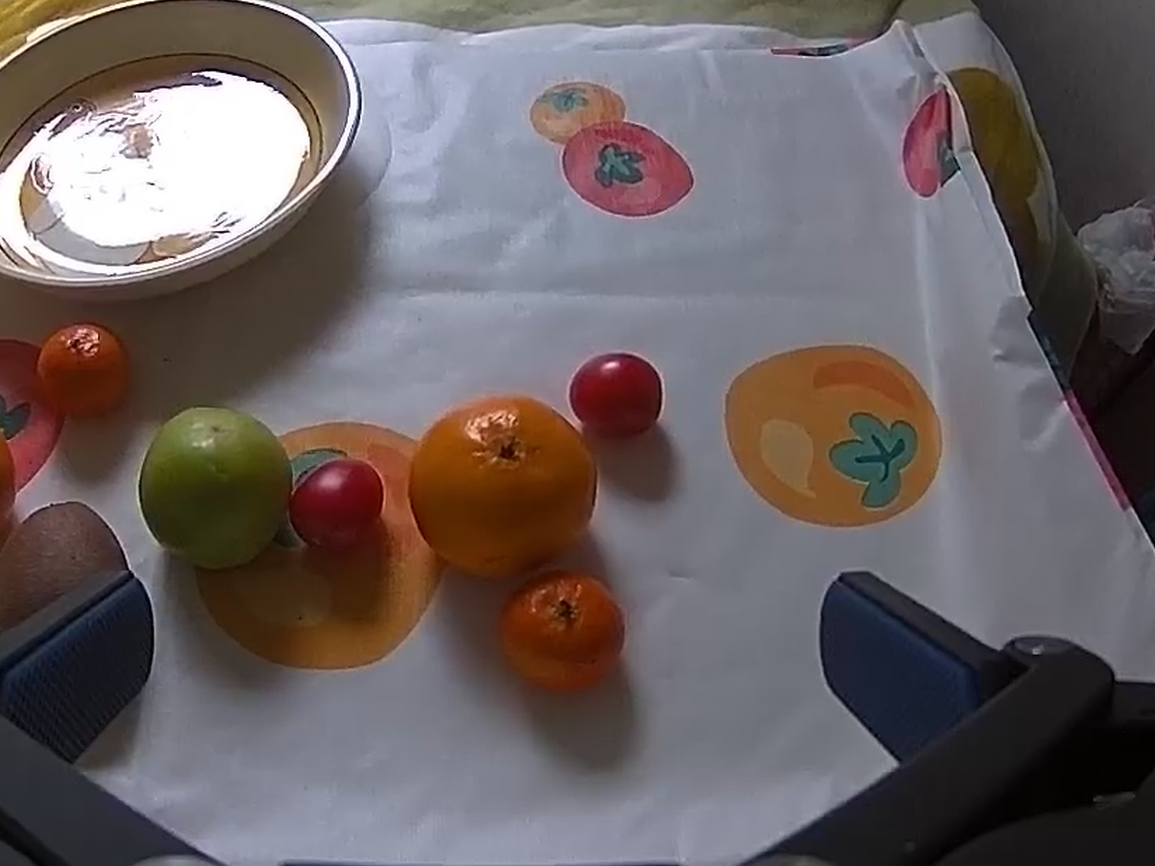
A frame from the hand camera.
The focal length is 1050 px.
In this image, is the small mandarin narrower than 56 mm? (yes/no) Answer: yes
